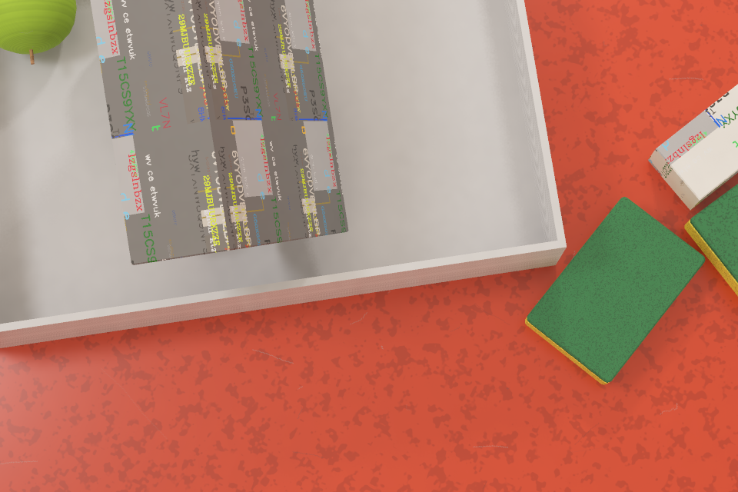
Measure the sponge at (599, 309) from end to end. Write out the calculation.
Real span: about 11.1 cm
Opposite edges: (564, 354), (665, 226)
Span in pixels = sqrt((665 - 564)^2 + (354 - 226)^2) = 163 px
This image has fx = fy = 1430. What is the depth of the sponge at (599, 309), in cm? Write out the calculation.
Depth = focal length * real span / span in pixels = 1430 * 11.1 / 163 = 97.4 cm
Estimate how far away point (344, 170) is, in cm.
100.5
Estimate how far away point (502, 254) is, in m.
0.918
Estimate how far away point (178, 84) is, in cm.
81.3
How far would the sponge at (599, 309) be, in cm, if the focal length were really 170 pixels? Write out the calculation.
Depth = focal length * real span / span in pixels = 170 * 11.1 / 163 = 11.6 cm
